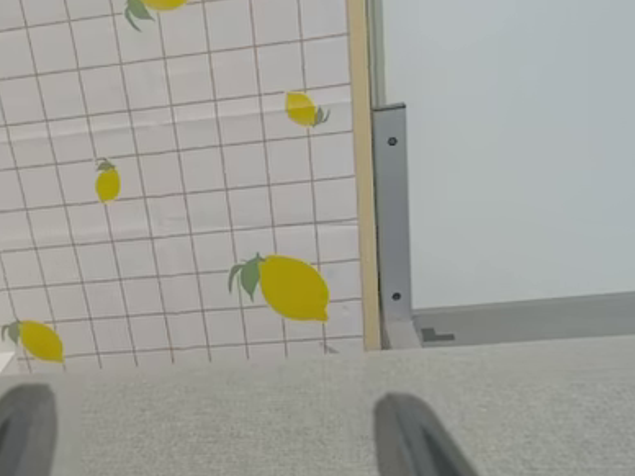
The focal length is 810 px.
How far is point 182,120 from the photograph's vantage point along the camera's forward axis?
0.904 meters

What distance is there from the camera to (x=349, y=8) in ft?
2.856

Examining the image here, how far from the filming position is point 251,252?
95.3 centimetres

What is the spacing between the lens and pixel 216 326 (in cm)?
98.5

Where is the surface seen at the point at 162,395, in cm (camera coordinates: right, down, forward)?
(-8.5, 8.7, 44.3)

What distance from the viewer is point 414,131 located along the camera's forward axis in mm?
1037

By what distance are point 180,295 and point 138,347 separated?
0.305 feet

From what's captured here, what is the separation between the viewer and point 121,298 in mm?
974

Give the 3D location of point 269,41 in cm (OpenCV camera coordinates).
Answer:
(-5.2, -20.3, 87.9)

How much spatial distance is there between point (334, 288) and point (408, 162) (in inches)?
7.62

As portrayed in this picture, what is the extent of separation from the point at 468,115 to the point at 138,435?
28.75 inches

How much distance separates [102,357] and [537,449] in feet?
2.401

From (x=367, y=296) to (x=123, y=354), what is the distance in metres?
0.308

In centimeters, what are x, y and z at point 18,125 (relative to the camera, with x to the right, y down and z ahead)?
(-33.7, -13.0, 90.3)

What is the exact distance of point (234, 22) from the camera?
0.872m

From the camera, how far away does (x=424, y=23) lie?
99.5cm

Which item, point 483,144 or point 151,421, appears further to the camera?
point 483,144

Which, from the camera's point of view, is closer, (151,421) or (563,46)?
(151,421)

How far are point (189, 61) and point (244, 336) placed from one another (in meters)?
0.328

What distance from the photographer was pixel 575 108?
3.391ft

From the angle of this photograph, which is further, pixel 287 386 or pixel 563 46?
pixel 563 46
